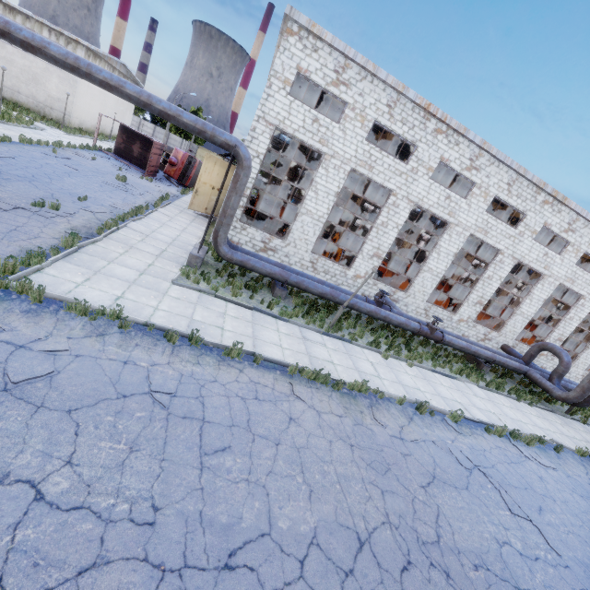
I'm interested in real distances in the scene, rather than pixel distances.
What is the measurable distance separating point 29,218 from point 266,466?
11201 millimetres

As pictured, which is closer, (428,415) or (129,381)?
(129,381)

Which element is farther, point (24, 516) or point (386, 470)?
point (386, 470)

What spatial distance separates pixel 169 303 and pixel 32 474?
222 inches

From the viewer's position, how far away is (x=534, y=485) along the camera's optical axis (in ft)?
29.6

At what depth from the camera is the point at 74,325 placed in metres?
6.55

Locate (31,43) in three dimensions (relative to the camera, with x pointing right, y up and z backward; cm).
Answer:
(-802, 765, -898)

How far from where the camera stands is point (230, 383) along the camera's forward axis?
23.3 feet

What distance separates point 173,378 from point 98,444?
200 cm

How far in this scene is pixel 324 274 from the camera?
18328mm

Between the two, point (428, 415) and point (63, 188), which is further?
point (63, 188)

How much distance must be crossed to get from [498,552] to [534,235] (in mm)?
19957

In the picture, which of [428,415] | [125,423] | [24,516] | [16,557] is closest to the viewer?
[16,557]

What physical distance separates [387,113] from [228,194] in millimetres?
9897

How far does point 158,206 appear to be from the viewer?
18203 millimetres

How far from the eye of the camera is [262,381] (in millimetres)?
7727

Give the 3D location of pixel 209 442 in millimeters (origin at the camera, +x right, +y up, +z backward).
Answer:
(-1573, -2729, -5441)

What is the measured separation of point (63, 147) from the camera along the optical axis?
21938mm

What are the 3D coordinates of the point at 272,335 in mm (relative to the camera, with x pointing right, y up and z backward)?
(-784, -1391, -10234)

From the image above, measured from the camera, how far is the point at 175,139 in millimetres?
60500

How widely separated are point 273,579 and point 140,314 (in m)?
6.47

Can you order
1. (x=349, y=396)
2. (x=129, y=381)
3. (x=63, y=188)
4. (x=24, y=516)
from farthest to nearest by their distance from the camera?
1. (x=63, y=188)
2. (x=349, y=396)
3. (x=129, y=381)
4. (x=24, y=516)

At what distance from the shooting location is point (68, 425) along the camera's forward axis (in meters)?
4.63
